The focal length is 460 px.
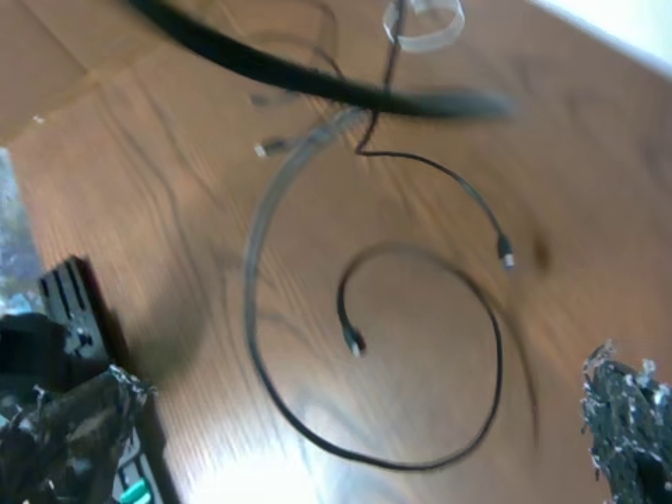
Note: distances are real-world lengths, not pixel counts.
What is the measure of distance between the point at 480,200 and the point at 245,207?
30.1 cm

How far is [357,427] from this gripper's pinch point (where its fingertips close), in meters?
0.384

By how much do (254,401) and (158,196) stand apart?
0.338 meters

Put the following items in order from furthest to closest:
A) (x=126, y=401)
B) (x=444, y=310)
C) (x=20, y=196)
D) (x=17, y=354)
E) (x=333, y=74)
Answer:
(x=20, y=196) → (x=333, y=74) → (x=444, y=310) → (x=17, y=354) → (x=126, y=401)

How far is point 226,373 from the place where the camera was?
0.516 metres

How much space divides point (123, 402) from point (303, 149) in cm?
56.4

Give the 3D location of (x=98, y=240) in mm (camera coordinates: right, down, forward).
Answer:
(-339, -17, 657)

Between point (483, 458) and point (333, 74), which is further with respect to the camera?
point (333, 74)

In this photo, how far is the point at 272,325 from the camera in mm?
525

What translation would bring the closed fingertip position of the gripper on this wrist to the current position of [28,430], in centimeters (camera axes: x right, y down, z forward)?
(-4.9, -0.7, -2.5)

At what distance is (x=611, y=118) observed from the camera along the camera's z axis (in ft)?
1.713

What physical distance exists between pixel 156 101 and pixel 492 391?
2.208 ft

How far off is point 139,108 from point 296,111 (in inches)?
11.39

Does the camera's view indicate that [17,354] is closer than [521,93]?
Yes

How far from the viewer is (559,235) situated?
1.573 feet

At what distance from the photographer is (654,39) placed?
1.701ft

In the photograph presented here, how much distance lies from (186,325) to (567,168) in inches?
19.08

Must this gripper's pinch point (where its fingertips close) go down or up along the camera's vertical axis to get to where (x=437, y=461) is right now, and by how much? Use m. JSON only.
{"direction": "down", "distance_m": 0.160}

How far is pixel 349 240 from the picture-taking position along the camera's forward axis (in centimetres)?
54.6

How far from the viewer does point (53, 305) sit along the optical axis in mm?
599

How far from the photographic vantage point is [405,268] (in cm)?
51.1

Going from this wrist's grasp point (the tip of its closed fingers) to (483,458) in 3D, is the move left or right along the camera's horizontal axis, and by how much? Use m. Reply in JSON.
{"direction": "right", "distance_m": 0.132}

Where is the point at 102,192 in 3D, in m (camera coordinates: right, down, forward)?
(-0.354, -0.091, 0.698)

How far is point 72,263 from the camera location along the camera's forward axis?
62.4 cm

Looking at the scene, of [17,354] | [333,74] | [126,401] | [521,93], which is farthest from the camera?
[333,74]

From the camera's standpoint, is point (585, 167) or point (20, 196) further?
point (20, 196)

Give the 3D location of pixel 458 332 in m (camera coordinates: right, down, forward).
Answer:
(0.127, 0.083, 0.465)
